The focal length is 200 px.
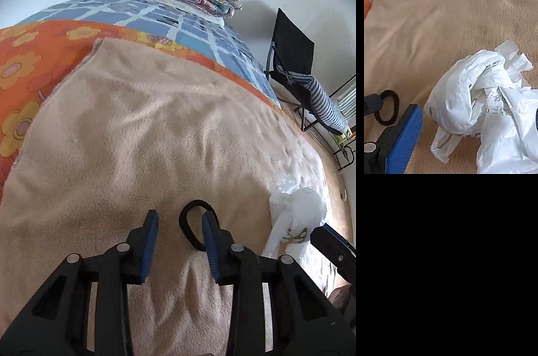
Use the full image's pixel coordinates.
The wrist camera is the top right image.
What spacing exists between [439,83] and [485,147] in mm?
54

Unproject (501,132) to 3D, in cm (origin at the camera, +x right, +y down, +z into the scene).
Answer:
(3.4, 3.2, 13.5)

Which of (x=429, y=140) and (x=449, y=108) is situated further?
(x=429, y=140)

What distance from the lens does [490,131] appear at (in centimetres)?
13.5

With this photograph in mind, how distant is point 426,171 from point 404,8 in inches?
9.49

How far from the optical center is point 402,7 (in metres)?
0.305

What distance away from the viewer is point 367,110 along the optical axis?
0.636 feet

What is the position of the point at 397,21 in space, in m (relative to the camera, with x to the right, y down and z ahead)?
(-0.085, -0.097, 0.293)

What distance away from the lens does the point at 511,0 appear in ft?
0.743

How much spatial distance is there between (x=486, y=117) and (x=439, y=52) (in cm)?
12.0

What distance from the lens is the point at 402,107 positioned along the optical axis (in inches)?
8.65

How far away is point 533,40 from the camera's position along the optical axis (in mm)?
191

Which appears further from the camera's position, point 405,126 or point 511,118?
point 511,118

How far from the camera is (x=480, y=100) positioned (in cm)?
13.5

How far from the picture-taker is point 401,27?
0.281m

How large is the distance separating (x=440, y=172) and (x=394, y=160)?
106mm

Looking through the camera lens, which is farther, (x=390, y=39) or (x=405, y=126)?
(x=390, y=39)
